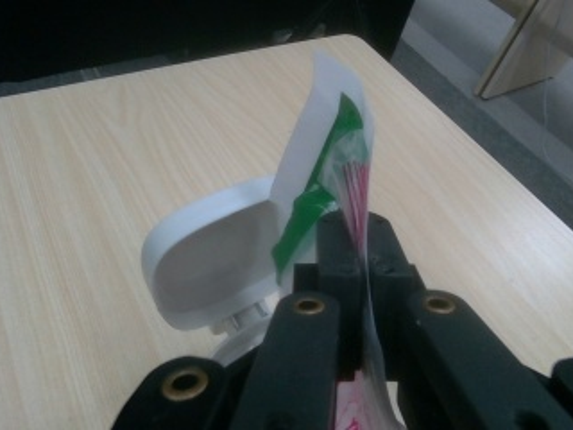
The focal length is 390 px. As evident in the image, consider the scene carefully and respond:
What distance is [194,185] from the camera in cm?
36.6

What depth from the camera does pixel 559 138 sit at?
148.5 centimetres

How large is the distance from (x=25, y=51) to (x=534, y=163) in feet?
4.997

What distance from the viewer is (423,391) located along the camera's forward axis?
0.204 ft

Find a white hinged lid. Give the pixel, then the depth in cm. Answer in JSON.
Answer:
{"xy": [206, 260], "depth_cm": 15.1}

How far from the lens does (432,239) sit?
1.185 ft

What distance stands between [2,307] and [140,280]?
0.091 meters

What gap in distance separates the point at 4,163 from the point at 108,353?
0.673 feet

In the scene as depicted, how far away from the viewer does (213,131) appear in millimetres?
409

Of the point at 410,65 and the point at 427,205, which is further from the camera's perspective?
the point at 410,65

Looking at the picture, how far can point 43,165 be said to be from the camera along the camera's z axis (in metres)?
0.360

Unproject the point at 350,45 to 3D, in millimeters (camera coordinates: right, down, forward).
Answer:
(89, -235, 535)

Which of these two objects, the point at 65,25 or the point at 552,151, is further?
the point at 552,151

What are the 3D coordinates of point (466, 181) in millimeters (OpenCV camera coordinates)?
(196, -36, 412)

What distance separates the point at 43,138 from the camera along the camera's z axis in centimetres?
37.8

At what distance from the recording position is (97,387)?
26.1 centimetres

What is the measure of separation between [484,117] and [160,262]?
1.651 metres

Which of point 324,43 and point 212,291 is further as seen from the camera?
point 324,43

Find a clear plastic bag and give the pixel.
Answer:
(355,192)
